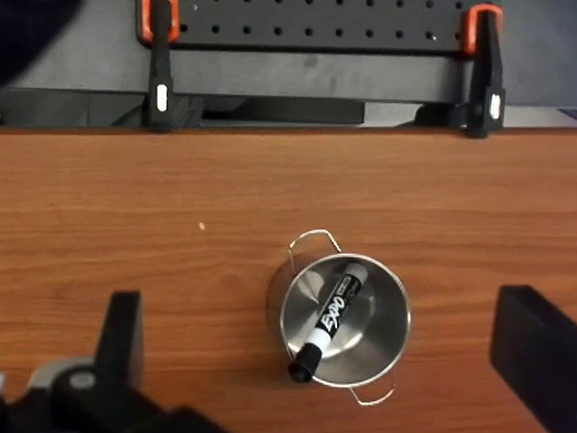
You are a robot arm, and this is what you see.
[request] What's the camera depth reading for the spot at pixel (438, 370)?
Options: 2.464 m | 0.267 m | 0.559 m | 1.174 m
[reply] 0.559 m
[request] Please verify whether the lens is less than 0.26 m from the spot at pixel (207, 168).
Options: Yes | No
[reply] No
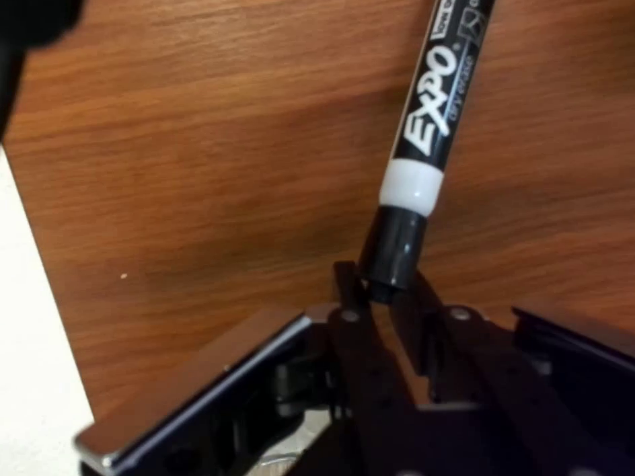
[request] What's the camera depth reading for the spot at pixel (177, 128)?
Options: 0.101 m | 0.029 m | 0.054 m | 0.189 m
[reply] 0.189 m
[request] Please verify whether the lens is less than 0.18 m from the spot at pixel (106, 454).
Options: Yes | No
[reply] Yes
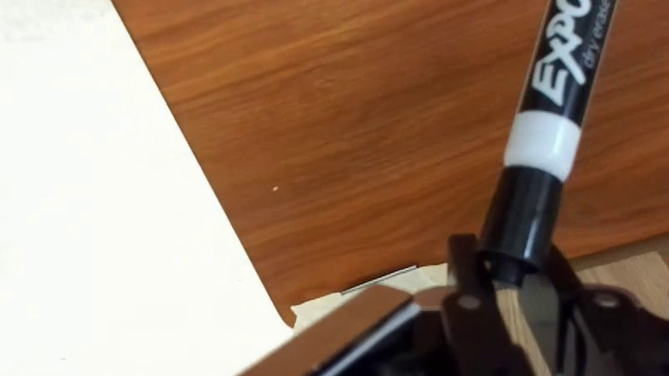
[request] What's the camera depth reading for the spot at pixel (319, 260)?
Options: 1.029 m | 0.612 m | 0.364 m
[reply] 0.364 m
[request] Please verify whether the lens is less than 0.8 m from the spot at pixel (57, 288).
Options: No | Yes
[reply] No
